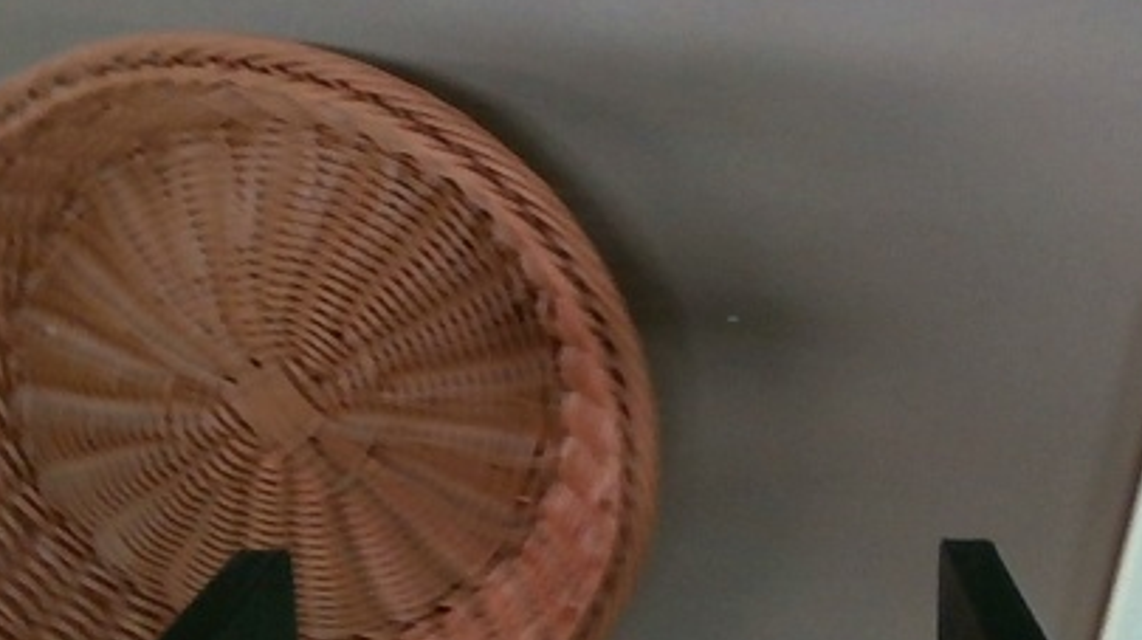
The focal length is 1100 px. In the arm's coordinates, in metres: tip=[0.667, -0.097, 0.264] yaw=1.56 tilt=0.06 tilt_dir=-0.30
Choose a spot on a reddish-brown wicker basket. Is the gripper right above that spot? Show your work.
Reddish-brown wicker basket: at (210, 297)
Going straight down, the gripper lands at: (666, 146)
Offset right in the picture ≈ -0.174 m
Offset up in the picture ≈ -0.055 m
Picture right, in the arm's axes = (cos(yaw), sin(yaw)) = (cos(1.56), sin(1.56)) = (0.011, 1.000)
Picture up, in the arm's axes = (-sin(yaw), cos(yaw)) = (-1.000, 0.011)
Move = offset right * picture right + offset up * picture up = -0.174 * (0.011, 1.000) + (-0.055) * (-1.000, 0.011) = (0.053, -0.175) m
Goal = tip + move = (0.667, -0.097) + (0.053, -0.175) = (0.720, -0.272) m
Distance to move = sqrt(0.053^2 + (-0.175)^2) = 0.183 m
Lined up (within 0.02 m)? 0.183 >= 0.02, so no
